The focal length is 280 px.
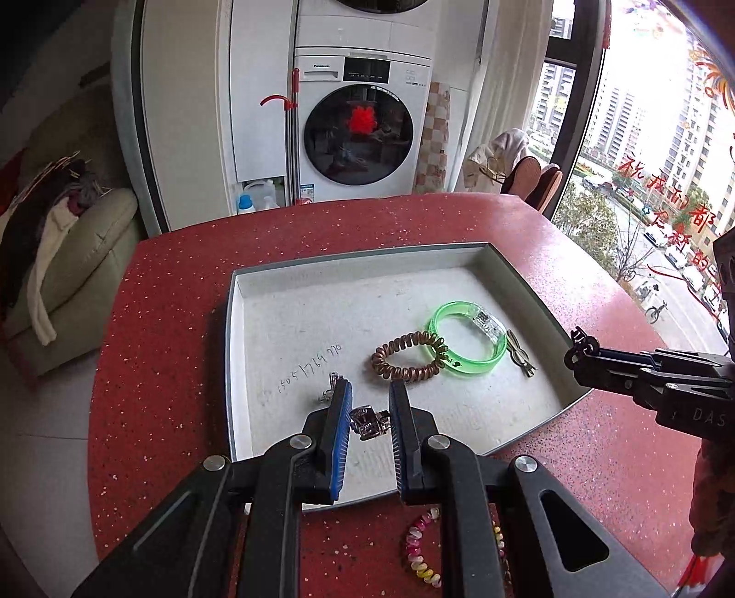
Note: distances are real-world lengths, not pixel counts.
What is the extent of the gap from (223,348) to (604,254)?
4.818m

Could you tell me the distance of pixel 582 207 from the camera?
3468 mm

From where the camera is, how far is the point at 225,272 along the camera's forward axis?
0.295 meters

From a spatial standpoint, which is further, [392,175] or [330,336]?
[392,175]

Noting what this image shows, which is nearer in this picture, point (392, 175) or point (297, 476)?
point (297, 476)

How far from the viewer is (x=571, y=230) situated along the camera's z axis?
362.3 cm

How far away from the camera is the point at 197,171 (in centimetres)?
72.8

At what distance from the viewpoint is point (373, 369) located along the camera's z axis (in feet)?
0.736

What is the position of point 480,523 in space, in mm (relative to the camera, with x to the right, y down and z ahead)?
(24, 45, 45)

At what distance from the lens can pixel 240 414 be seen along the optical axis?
0.171m

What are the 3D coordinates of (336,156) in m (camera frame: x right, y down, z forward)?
(-0.148, -0.698, 1.108)

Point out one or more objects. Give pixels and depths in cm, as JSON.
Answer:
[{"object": "desk", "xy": [161, 322], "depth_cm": 23.9}, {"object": "tray", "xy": [257, 278], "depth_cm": 25.5}, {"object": "silver clip", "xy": [366, 421], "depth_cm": 11.5}]

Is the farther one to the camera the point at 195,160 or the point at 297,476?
the point at 195,160

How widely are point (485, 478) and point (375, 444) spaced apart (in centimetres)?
13.1

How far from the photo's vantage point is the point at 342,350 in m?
0.235

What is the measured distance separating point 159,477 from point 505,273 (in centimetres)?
38.9

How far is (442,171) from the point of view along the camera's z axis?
1.347 m

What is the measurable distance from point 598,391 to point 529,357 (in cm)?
10.0
